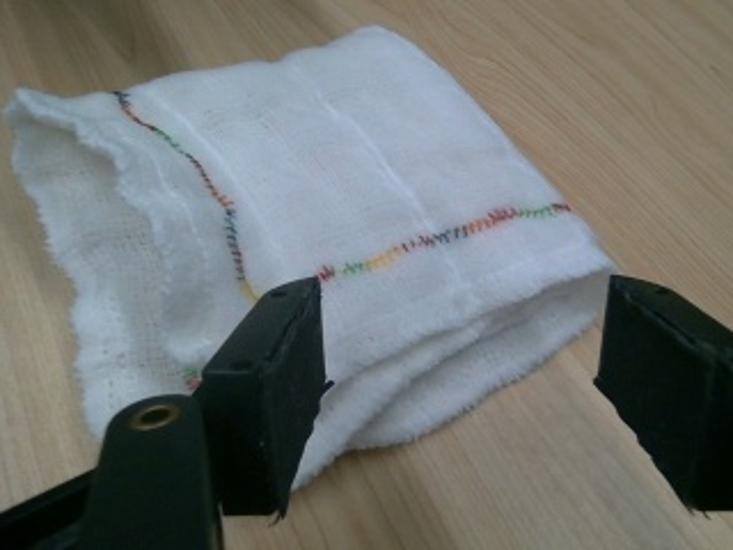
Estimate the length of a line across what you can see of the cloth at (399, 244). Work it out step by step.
True size ~ 16.3 cm
Endpoints: (76, 302), (574, 213)
Apparent size = sqrt((574 - 76)**2 + (302 - 213)**2) = 506 px
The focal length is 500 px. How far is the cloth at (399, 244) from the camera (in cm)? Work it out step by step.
Depth = focal length * true size / apparent size = 500 * 16.3 / 506 = 16.1 cm
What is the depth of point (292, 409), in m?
0.08
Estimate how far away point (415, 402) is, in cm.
15.5
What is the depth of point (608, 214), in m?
0.22
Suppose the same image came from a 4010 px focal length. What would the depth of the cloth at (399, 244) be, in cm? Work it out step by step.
Depth = focal length * true size / apparent size = 4010 * 16.3 / 506 = 129.2 cm
